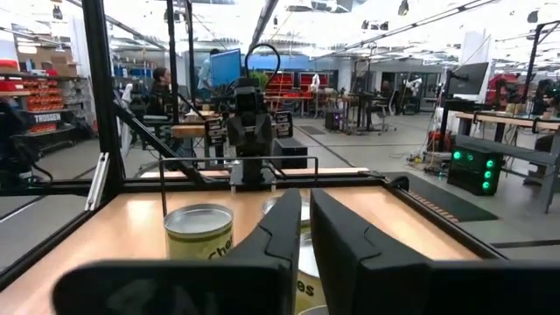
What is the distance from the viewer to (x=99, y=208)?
2.143 ft

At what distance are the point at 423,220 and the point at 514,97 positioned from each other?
389.8 centimetres

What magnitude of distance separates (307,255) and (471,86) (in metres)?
4.168

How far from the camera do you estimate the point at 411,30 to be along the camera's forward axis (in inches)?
202.65

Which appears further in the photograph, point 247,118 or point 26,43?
point 26,43

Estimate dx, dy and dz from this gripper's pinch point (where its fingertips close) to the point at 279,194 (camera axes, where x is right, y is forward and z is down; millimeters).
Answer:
(-8, 638, 80)

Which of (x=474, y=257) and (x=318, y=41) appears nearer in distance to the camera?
(x=474, y=257)

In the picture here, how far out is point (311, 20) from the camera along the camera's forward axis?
513.2 cm

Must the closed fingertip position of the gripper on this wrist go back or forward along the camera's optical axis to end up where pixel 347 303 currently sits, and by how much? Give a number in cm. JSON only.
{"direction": "back", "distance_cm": 3.9}

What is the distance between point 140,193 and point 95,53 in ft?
1.159

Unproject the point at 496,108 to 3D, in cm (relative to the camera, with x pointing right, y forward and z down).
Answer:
(260.5, 338.3, -57.5)

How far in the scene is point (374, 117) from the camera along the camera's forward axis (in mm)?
5781

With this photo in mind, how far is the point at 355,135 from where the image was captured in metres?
5.387

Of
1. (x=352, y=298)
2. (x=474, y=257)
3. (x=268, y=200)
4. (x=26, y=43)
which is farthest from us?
(x=26, y=43)

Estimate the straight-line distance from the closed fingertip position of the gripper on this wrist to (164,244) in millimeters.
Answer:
461

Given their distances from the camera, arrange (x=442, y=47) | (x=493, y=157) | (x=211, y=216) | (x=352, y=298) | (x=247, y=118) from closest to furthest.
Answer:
(x=352, y=298) < (x=211, y=216) < (x=247, y=118) < (x=493, y=157) < (x=442, y=47)

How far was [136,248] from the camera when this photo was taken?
1.584ft

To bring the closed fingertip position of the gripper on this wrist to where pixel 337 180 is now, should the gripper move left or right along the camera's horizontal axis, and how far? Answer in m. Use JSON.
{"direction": "right", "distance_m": 0.157}

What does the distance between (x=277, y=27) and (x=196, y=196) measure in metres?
5.043

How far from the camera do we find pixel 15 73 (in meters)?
3.740

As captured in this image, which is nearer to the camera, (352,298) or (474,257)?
(352,298)

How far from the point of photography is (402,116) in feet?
18.952

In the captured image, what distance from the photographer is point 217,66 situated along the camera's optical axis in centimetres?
336.8

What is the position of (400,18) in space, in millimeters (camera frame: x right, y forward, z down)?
(2188, 5105, -2487)

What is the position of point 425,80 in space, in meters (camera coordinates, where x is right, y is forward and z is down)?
(2.860, 5.530, -1.497)

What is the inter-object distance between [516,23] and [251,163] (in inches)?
216.50

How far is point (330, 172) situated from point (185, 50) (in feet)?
10.015
